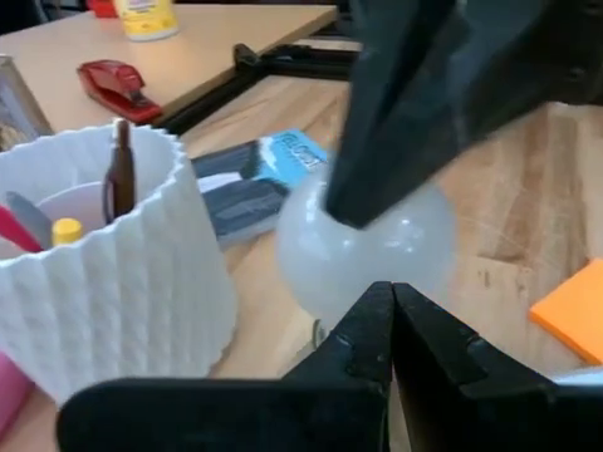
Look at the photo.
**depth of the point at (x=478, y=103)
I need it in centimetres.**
9.1 cm

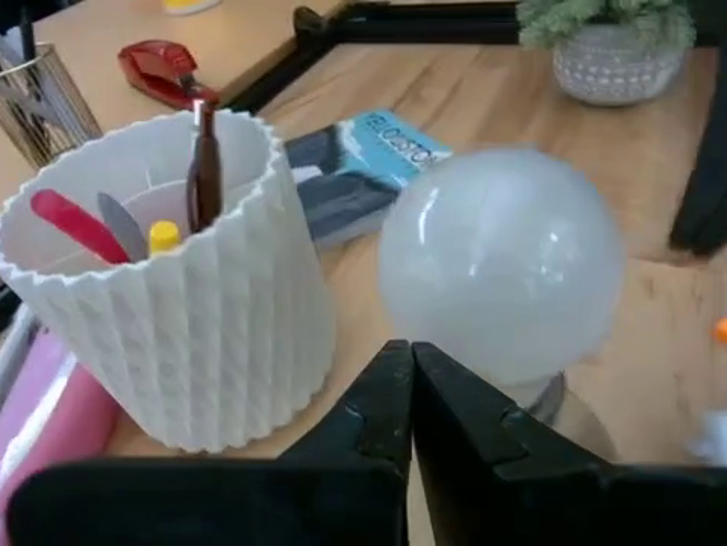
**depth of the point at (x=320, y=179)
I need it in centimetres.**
37.8 cm

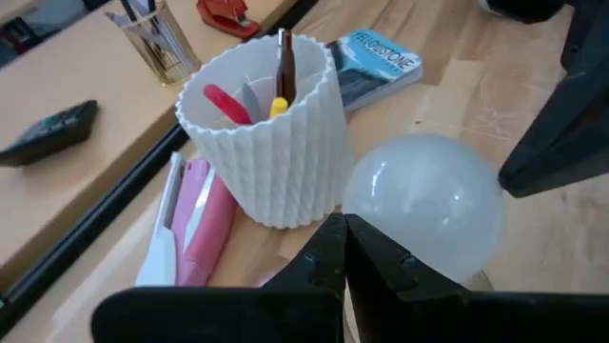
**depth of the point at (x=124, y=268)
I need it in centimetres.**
29.1 cm

